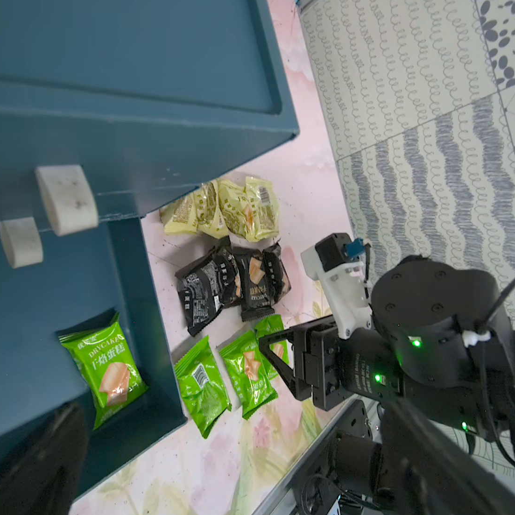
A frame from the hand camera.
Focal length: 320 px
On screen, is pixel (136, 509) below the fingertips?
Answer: Yes.
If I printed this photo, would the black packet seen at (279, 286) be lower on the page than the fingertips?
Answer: No.
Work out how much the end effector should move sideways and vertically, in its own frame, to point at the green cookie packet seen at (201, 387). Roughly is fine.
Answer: The in-plane displacement from the gripper axis to the green cookie packet seen at (201, 387) amounts to 3 cm left and 18 cm down.
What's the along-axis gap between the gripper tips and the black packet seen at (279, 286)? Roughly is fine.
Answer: Something like 28 cm.
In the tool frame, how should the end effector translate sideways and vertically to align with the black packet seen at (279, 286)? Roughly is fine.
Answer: In the gripper frame, pointing the fingers straight at the black packet seen at (279, 286) calls for a shift of 6 cm right and 15 cm down.
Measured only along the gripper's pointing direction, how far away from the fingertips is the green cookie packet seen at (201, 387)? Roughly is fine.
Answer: The green cookie packet seen at (201, 387) is 16 cm ahead.
